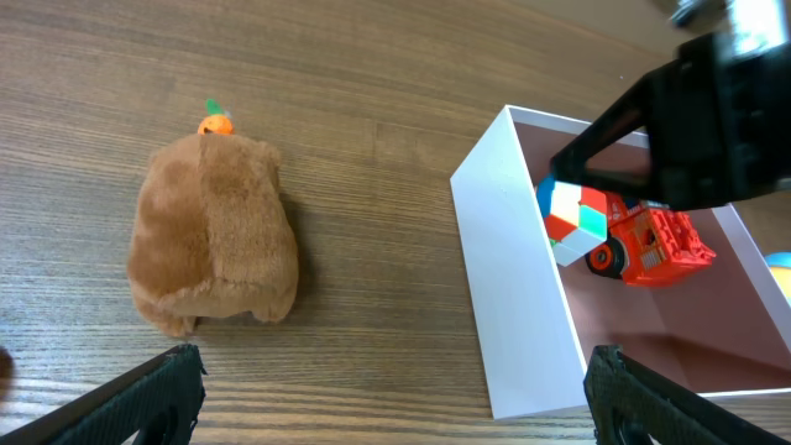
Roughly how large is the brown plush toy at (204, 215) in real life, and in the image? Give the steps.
Actual size ≈ 9.0 cm
Endpoints: (192, 135), (220, 316)
Apparent size = √((220 - 192)² + (316 - 135)²) = 183 px
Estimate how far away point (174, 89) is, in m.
0.302
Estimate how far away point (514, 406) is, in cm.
23.4
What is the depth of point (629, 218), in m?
0.316
